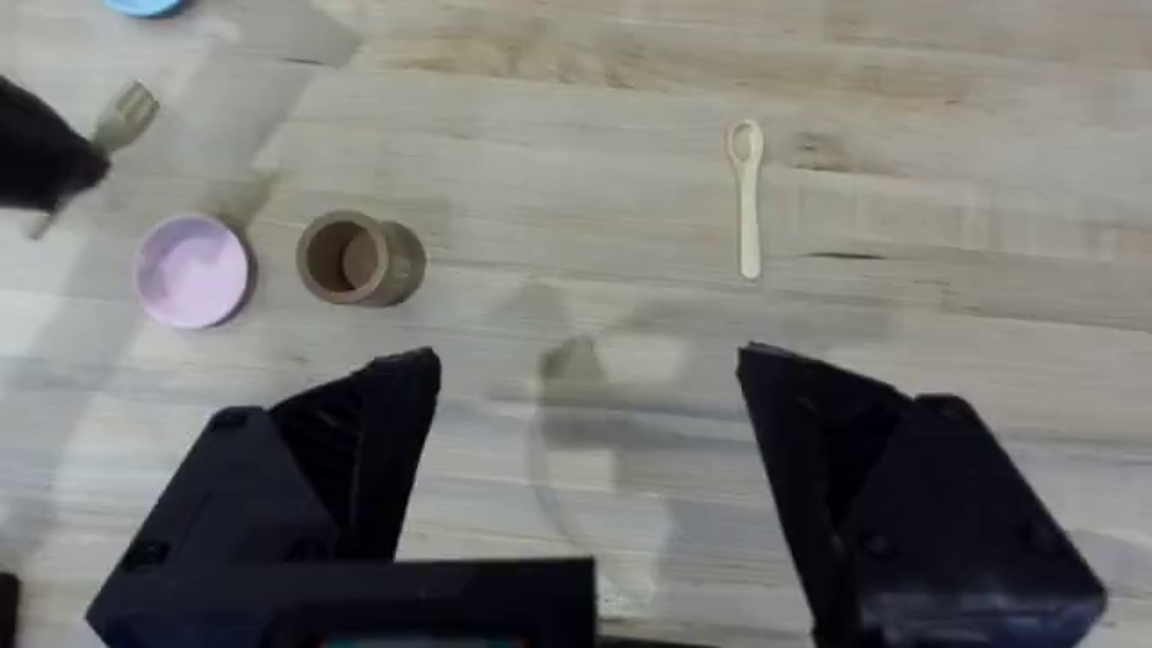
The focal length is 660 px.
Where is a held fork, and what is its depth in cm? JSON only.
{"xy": [123, 117], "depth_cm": 37.3}
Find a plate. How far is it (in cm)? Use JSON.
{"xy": [189, 270], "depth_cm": 45.7}
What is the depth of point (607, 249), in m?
0.462
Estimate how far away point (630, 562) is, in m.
0.456
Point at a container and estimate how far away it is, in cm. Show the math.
Position in the image: (359, 258)
Edge pixels: (298, 253), (425, 265)
Size in the image = √((425 - 298)² + (265 - 253)²) = 128 px
Actual size ≈ 8.1 cm
Depth = focal length × actual size / size in the image = 660 × 8.1 / 128 = 41.8 cm
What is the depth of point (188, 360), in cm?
46.1
